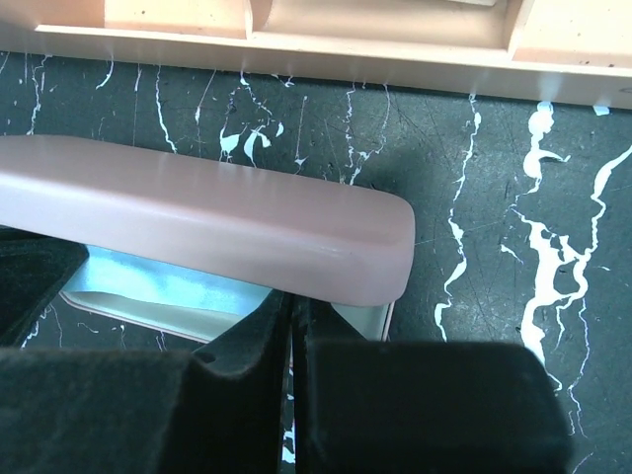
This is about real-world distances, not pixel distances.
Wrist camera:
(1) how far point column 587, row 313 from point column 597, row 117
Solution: 3.0 in
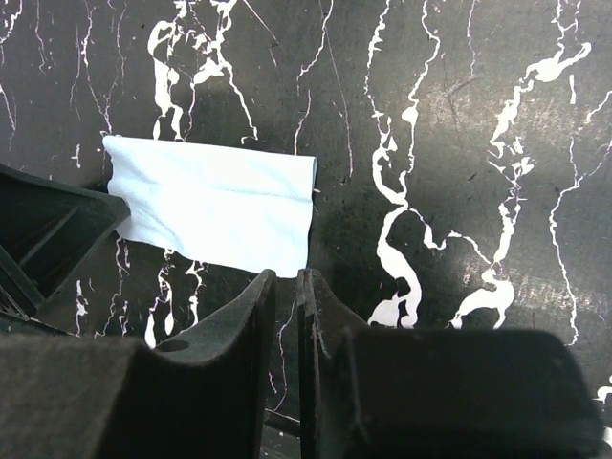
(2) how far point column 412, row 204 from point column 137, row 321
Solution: 7.6 in
